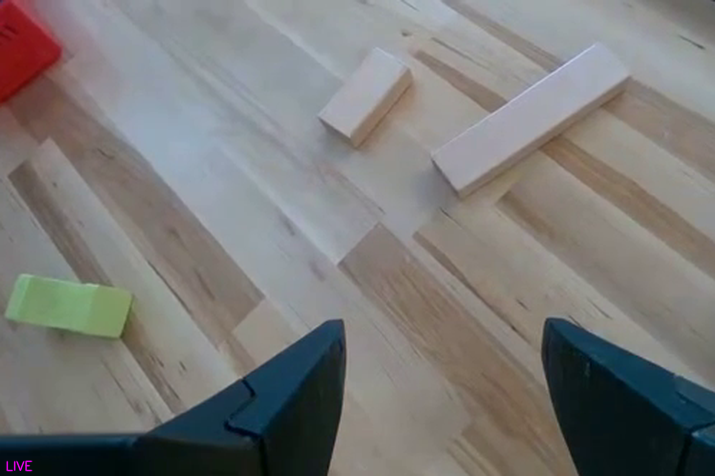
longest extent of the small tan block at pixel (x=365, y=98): 6.0 centimeters.
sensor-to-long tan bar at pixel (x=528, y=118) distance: 27.0 centimeters.
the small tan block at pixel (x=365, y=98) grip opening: 3.3 centimeters.
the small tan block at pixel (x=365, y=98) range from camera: 29.3 centimeters.
